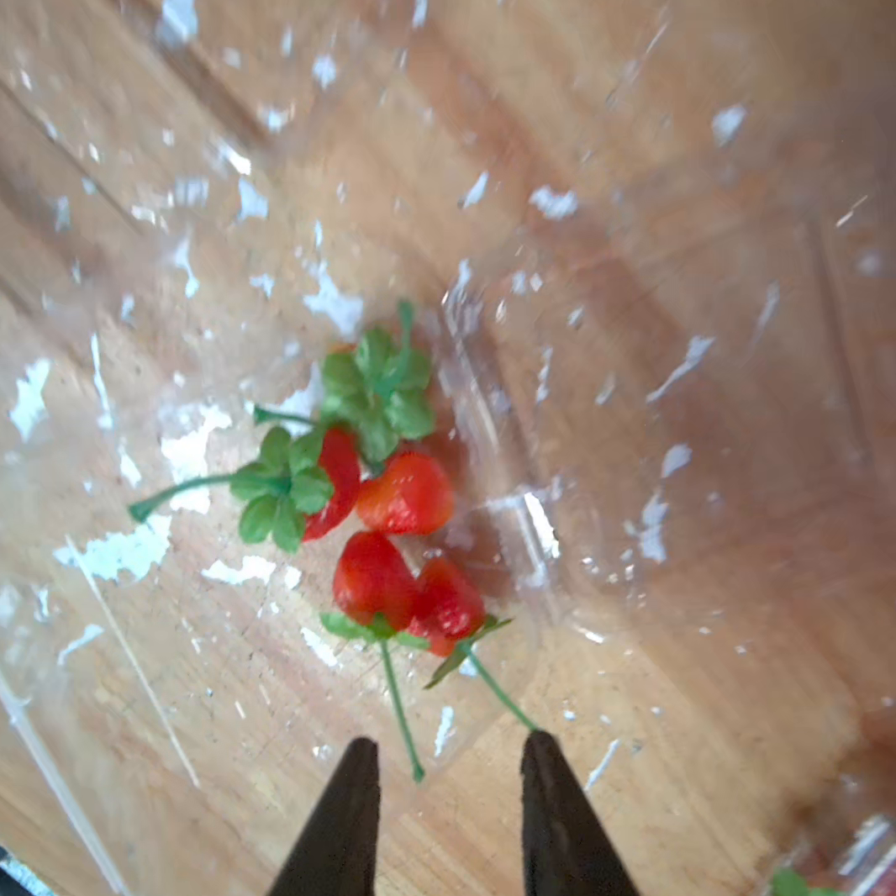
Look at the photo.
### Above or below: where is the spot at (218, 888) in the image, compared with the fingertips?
below

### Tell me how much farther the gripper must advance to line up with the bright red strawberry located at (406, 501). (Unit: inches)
2.2

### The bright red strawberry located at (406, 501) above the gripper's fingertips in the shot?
yes

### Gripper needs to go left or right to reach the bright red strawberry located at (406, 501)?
left

